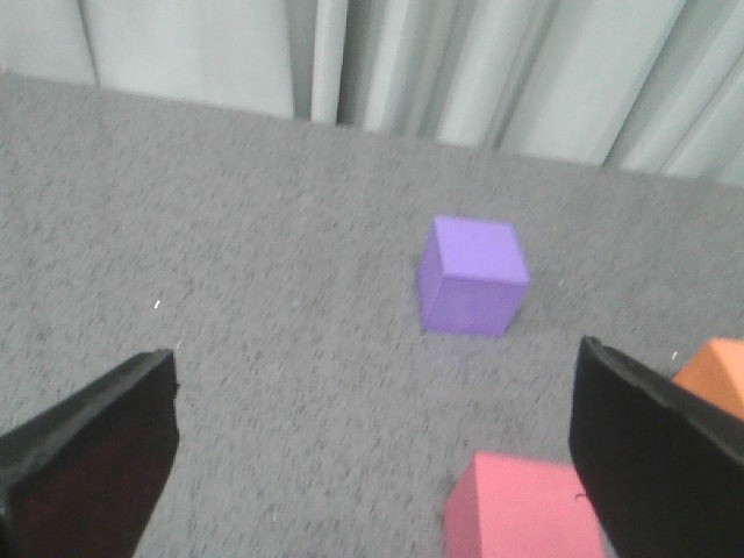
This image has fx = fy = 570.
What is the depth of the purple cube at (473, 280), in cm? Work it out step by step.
Actual span ≈ 8.3 cm
Edge pixels: (468, 333), (479, 221)
Span in pixels = √((479 − 468)² + (333 − 221)²) = 113 px
Distance = focal length × actual span / span in pixels = 570 × 8.3 / 113 = 41.9 cm
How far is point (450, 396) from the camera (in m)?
0.380
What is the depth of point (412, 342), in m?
0.409
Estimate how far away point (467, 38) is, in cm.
56.7
